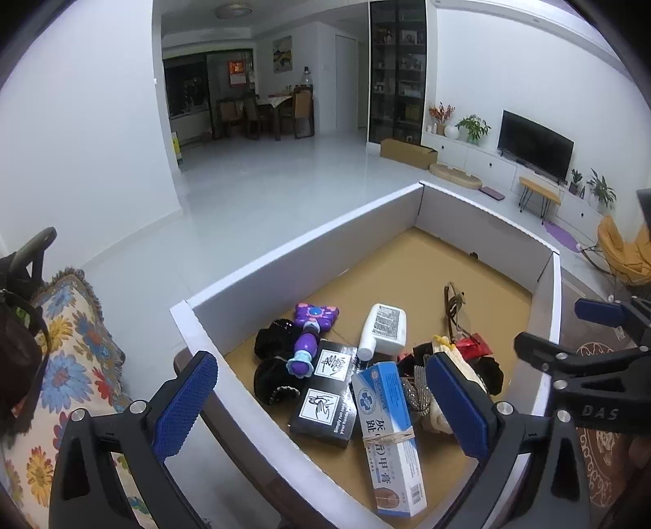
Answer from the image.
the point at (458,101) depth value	6 feet
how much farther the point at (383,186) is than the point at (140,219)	2 feet
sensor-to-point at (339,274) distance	1 foot
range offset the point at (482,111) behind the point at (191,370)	6 feet
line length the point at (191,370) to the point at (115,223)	6 feet
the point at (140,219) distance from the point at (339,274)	6 feet
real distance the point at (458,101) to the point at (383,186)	5 feet
